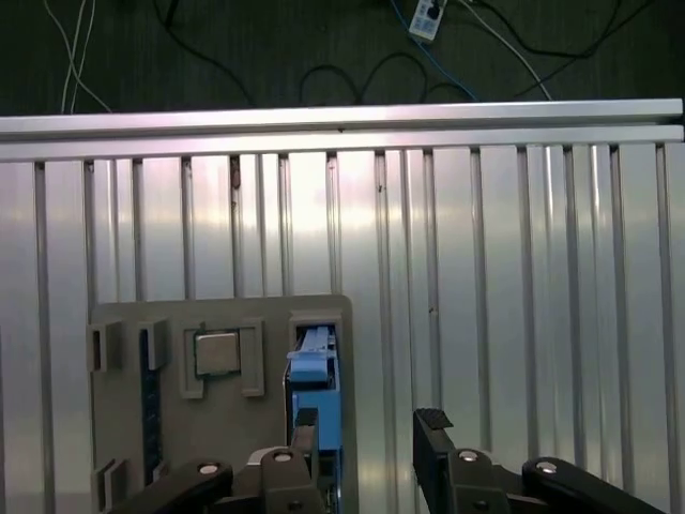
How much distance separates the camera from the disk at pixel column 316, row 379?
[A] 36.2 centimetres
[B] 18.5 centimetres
[B]
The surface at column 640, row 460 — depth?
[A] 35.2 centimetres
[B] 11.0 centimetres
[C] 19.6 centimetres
[A]
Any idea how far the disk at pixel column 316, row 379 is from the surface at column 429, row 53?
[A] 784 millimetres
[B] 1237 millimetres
[B]
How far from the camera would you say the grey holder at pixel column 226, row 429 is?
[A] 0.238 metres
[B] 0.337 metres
[B]
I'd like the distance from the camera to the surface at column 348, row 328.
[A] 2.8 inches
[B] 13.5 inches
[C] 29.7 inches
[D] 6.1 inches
[B]
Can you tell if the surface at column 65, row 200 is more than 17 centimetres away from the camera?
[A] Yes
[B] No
[A]
